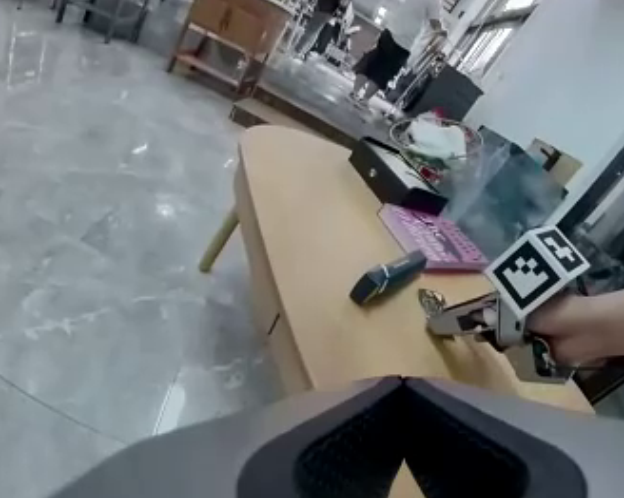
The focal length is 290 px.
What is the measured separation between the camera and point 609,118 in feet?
3.36

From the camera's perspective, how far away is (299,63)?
130.45 inches

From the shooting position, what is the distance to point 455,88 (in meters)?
2.22

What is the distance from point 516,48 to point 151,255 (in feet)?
12.91

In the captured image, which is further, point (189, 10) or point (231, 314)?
point (189, 10)

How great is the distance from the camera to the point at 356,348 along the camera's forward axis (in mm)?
295

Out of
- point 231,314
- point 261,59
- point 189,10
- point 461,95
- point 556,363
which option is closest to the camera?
point 556,363

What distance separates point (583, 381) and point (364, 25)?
281.43 inches

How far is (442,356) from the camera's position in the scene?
33.1 centimetres

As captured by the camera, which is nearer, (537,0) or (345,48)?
(537,0)

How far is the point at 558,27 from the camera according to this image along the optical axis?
167.8 centimetres

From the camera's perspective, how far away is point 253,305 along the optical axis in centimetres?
87.4

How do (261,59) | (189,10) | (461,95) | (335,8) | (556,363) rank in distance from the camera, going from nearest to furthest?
(556,363) → (189,10) → (261,59) → (461,95) → (335,8)

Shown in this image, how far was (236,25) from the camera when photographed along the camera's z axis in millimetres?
1715

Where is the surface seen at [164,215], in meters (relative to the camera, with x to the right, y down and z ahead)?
(-0.498, -0.106, 0.978)

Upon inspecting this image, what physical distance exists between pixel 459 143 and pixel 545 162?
2.125 ft

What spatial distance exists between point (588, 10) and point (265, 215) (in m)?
3.36

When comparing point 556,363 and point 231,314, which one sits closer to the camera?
point 556,363

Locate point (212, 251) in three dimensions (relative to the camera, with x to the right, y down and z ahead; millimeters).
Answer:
(-285, 9, 847)

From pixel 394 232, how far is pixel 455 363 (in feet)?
0.90

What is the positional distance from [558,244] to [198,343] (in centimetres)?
76.4

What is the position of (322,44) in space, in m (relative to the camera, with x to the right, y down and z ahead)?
(-0.020, -3.369, 4.224)

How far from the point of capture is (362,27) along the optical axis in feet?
17.36
